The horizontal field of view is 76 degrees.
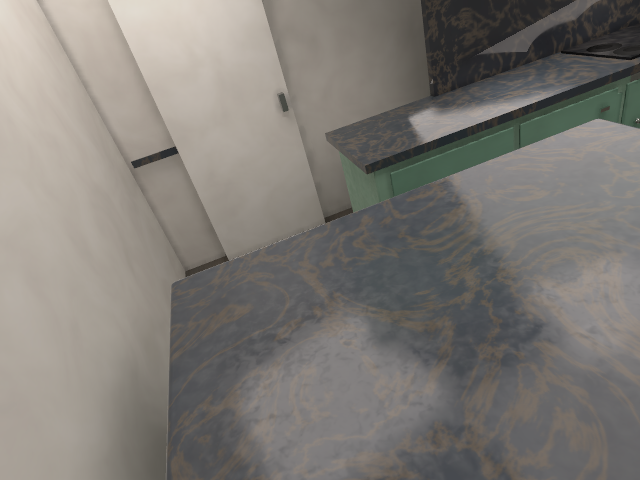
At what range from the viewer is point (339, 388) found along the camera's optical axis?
3.270 feet

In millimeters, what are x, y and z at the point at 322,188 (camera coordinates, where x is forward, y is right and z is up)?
(3395, 21, 429)

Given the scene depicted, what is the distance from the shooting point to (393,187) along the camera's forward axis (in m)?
2.156

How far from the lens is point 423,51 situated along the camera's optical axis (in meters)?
3.107

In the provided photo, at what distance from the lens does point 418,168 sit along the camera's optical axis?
214.7cm

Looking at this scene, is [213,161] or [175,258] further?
[175,258]

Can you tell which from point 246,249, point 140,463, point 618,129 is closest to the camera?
point 140,463

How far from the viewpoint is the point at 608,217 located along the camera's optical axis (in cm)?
126.4

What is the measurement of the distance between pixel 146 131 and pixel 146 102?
19.3 centimetres

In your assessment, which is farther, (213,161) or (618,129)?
(213,161)

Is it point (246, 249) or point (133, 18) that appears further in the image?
point (246, 249)

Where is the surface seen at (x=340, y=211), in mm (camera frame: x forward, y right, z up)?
(3550, 178, 248)

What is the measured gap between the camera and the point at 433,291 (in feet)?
3.902

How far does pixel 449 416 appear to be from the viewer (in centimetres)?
87.0

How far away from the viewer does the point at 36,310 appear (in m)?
1.221

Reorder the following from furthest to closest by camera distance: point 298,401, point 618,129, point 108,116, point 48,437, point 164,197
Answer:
1. point 164,197
2. point 108,116
3. point 618,129
4. point 48,437
5. point 298,401

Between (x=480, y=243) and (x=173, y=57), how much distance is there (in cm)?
222.9

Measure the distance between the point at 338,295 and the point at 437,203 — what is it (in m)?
0.586

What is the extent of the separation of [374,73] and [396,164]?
1.292m

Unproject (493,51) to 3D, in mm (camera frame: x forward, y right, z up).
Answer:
(2606, 1108, 1204)

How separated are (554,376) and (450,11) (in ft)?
7.404

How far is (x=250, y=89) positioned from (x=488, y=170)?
5.801 ft

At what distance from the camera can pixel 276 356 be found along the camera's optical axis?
1134 mm
